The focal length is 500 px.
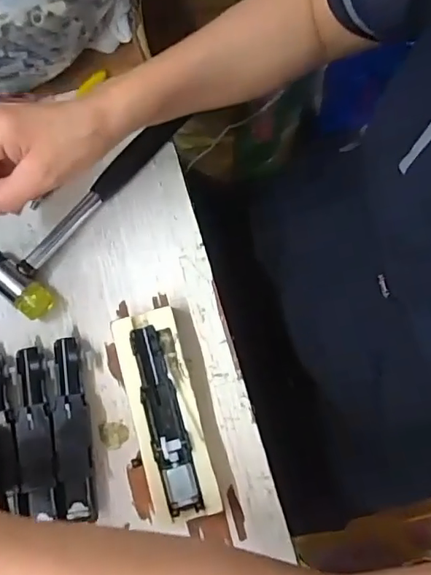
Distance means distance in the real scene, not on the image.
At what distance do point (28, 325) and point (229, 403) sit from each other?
0.526 feet

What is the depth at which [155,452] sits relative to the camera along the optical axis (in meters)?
0.35

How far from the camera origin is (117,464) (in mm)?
365

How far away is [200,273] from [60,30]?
0.675 feet

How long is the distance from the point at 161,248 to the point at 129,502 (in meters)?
0.18

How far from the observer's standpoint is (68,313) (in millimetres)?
381

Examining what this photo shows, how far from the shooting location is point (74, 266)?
1.265 ft

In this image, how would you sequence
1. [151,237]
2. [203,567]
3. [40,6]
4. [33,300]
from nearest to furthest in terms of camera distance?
[203,567]
[40,6]
[33,300]
[151,237]

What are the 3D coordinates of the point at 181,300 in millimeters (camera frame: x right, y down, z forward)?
(-28, 8, 387)

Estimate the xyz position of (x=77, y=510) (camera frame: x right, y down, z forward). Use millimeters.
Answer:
(-92, 145, 342)

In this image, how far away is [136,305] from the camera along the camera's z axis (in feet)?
1.26

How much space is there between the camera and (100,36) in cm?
39.8

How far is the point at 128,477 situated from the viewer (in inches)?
14.36

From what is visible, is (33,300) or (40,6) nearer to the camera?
(40,6)

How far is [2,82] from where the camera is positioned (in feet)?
1.20

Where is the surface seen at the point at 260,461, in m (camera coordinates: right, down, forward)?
(0.030, 0.121, 0.374)

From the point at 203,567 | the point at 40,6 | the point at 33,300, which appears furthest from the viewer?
the point at 33,300

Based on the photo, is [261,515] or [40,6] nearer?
[40,6]

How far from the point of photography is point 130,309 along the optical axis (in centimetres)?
38.3

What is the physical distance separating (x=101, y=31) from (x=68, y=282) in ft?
0.69

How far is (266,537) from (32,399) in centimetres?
18.6

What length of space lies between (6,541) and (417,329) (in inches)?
9.64

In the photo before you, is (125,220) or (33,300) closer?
(33,300)
